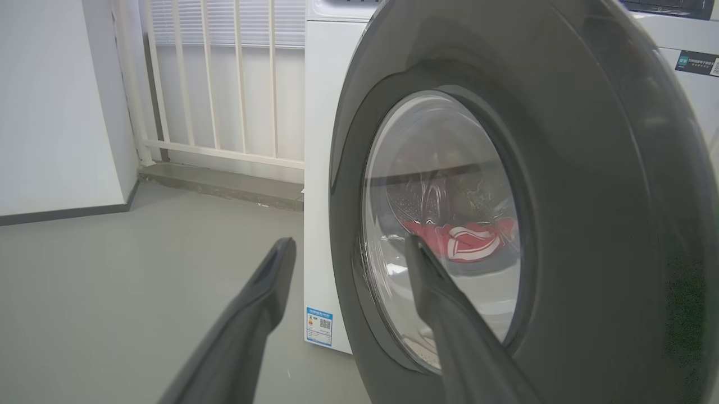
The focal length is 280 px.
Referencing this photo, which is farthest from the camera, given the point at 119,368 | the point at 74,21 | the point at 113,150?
the point at 113,150

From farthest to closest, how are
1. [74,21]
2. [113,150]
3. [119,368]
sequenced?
[113,150] → [74,21] → [119,368]

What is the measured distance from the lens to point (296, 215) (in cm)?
148.3

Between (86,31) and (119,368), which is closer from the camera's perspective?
(119,368)

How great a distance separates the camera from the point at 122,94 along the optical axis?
1.503m

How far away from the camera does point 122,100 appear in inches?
58.94

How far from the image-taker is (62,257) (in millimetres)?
987

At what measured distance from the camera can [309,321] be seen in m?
0.670

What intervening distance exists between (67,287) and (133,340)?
1.344ft

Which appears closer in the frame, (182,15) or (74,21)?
(74,21)

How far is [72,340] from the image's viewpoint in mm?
667

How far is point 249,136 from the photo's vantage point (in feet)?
5.224

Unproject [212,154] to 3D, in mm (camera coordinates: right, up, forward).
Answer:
(-923, 391, 1690)

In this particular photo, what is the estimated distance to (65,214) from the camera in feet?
4.218

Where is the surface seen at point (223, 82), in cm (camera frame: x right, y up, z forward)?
(-76.1, 74.5, 148.9)

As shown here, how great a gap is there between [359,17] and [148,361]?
863 millimetres

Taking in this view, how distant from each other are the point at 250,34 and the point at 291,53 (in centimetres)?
24.1

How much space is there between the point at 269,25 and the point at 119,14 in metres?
0.853

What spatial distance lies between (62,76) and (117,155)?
1.337 feet

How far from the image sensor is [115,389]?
0.567 meters

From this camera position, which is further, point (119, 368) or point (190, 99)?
point (190, 99)

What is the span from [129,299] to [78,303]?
0.142 metres

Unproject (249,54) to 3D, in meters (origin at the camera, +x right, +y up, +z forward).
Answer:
(-0.573, 0.844, 1.387)
